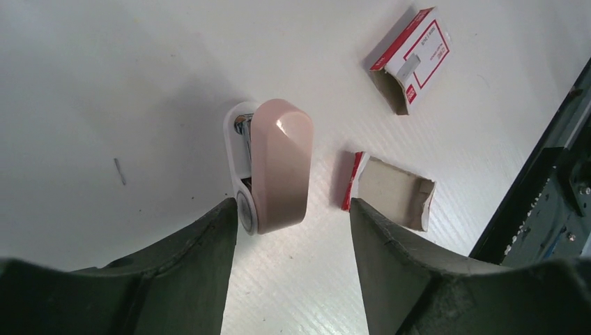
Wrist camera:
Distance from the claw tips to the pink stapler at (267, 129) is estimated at 0.050 m.
